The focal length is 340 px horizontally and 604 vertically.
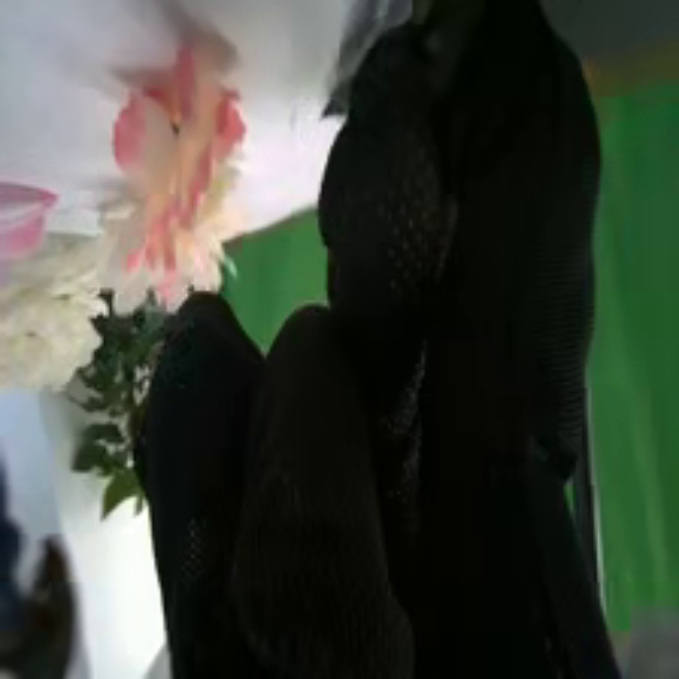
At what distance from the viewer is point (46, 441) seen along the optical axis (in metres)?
2.35

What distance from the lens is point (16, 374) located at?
17.7 cm

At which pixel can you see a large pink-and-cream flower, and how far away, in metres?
(171, 159), 0.091 metres

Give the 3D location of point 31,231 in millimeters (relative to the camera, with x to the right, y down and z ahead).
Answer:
(-123, -23, 134)

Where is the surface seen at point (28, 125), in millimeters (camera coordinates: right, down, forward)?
(-89, -34, 97)

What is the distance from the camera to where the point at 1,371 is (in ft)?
0.56

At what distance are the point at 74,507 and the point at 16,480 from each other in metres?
0.34

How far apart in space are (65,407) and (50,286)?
2.99 metres

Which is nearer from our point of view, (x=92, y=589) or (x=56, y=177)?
(x=56, y=177)

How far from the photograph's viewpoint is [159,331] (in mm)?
2759

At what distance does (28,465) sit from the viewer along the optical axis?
2.29 m

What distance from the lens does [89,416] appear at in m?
2.63

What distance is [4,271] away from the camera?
0.16m

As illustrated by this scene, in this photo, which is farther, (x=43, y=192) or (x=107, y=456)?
(x=107, y=456)

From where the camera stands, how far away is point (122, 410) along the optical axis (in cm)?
269.8

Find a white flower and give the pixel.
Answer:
(46, 319)

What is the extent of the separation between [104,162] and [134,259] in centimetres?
2.6

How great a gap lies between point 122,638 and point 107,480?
0.70 metres

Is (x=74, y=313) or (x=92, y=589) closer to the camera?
(x=74, y=313)
